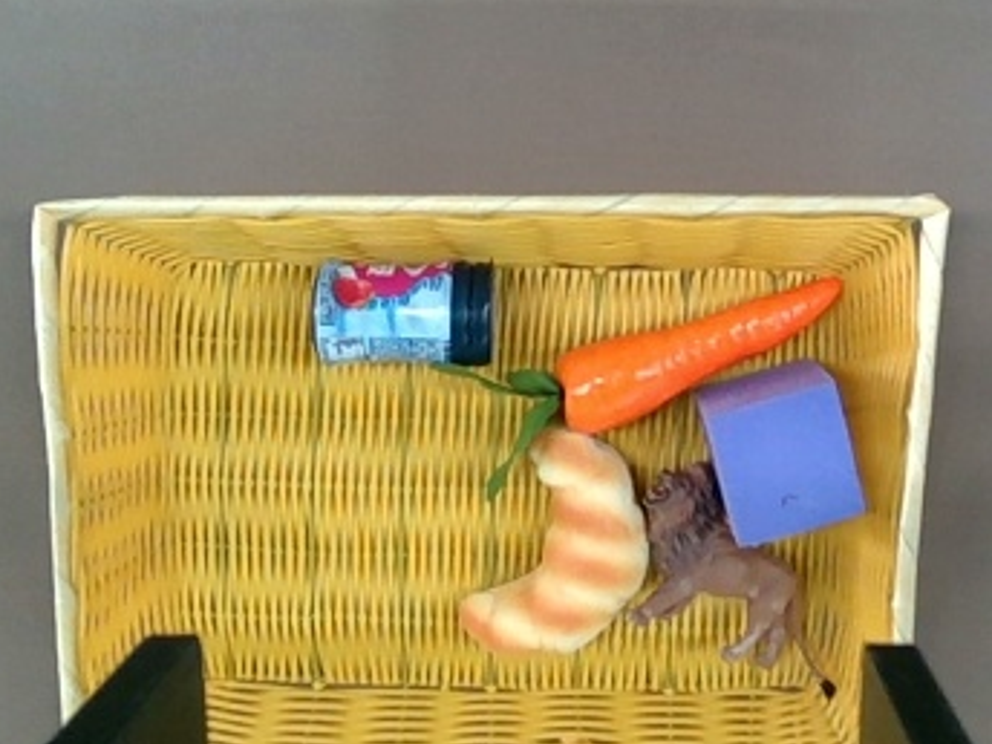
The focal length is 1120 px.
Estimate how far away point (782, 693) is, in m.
0.563
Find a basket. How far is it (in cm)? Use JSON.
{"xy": [275, 503], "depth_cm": 55.2}
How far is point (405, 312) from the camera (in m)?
0.494
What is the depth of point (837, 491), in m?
0.493
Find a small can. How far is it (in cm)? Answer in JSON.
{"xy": [384, 312], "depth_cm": 49.4}
